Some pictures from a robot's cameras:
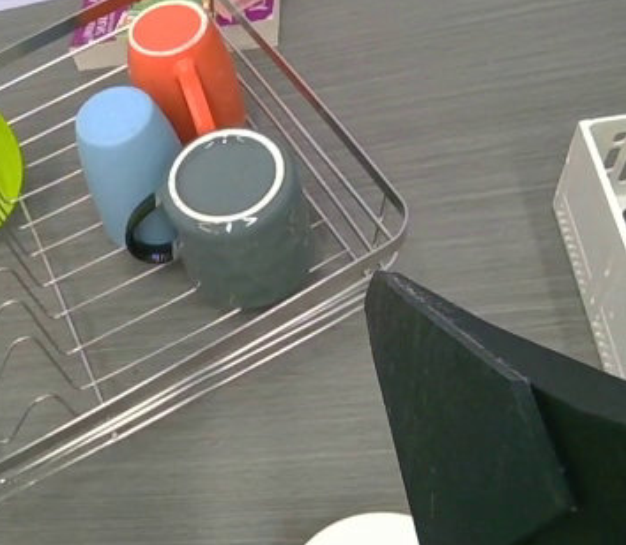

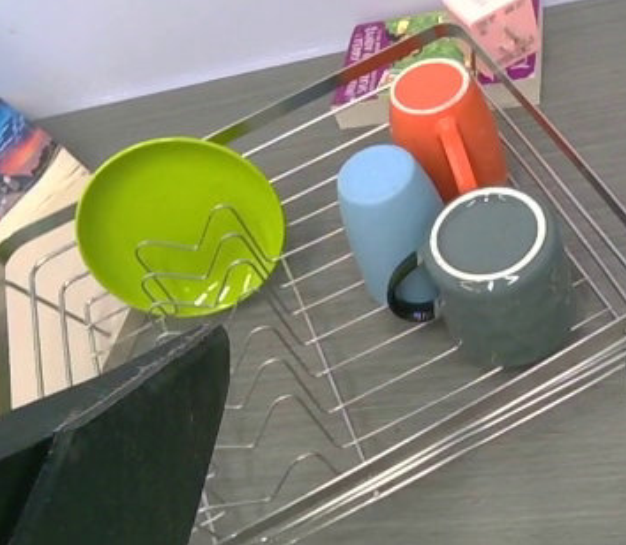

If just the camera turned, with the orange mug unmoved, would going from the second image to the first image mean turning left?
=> no
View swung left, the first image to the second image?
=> yes
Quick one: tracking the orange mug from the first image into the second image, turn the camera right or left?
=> right
